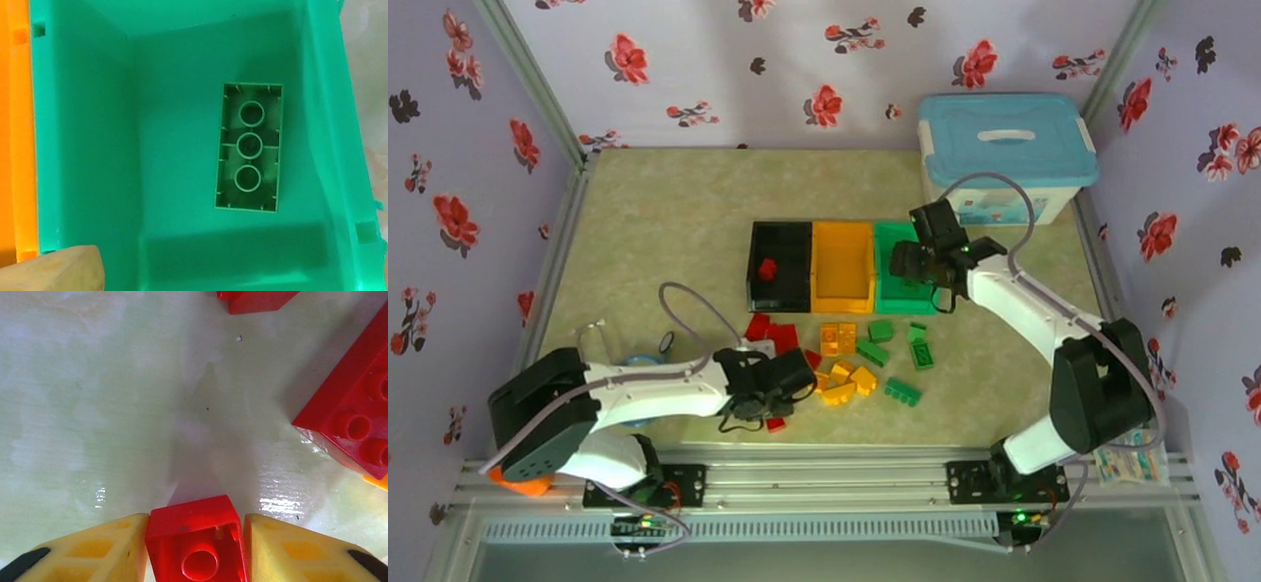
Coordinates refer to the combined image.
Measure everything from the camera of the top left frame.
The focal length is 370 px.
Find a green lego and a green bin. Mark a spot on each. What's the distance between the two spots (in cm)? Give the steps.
Green lego: pixel (248, 146), depth ≈ 18.7 cm
Green bin: pixel (92, 134), depth ≈ 16.9 cm
Offset in the image plane ≈ 7.3 cm
Depth offset = 18.7 − 16.9 = 1.8 cm
Total distance = √(offset in the image plane² + depth offset²) = √(7.3² + 1.8²) = 7.5 cm
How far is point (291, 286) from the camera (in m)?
0.18
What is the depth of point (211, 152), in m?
0.21
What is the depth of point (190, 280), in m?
0.20
